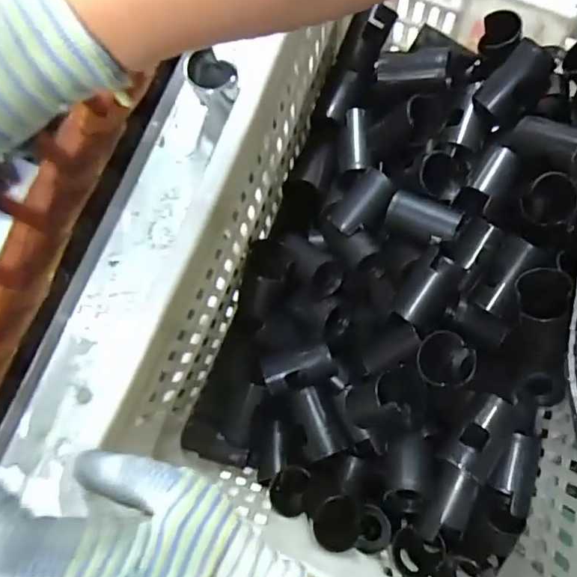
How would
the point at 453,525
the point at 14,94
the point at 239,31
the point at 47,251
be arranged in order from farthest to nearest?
1. the point at 47,251
2. the point at 453,525
3. the point at 239,31
4. the point at 14,94

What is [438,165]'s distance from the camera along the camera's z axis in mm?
464

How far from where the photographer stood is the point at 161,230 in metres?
0.450

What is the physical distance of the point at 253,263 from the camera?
479mm

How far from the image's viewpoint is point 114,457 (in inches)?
10.83

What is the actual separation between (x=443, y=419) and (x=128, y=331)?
0.280 m

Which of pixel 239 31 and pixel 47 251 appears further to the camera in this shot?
pixel 47 251

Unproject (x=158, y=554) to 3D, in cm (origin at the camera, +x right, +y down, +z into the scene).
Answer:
(-5.8, 12.3, 24.0)

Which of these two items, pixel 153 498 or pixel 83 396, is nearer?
pixel 153 498

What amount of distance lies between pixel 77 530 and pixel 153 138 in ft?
1.102

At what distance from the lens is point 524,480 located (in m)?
0.392

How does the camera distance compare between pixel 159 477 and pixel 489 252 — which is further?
pixel 489 252

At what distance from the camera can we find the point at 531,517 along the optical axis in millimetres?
392

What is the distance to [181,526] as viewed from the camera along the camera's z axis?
9.91 inches

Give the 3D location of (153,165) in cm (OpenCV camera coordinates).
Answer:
(-11.7, -10.9, 46.0)

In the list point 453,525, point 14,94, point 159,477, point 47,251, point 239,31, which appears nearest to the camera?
point 14,94

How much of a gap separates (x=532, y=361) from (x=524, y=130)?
0.685 ft

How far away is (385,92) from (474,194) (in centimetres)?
14.1

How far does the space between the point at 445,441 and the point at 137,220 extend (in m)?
0.329

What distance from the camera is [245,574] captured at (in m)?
0.256

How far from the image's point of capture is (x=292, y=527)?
42.4 centimetres

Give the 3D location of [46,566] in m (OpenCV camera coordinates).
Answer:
(-0.101, 0.119, 0.227)

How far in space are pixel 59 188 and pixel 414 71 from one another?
33.1 cm
